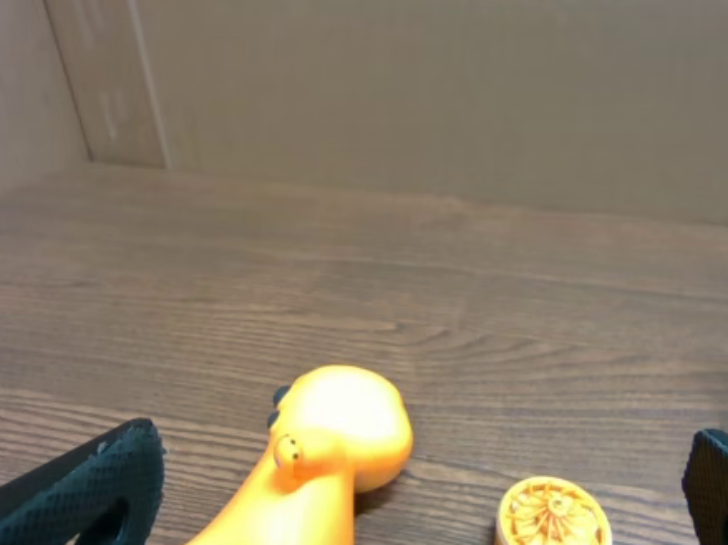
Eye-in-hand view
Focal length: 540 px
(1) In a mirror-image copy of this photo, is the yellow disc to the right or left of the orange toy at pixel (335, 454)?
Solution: left
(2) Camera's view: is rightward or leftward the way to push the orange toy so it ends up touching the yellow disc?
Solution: rightward
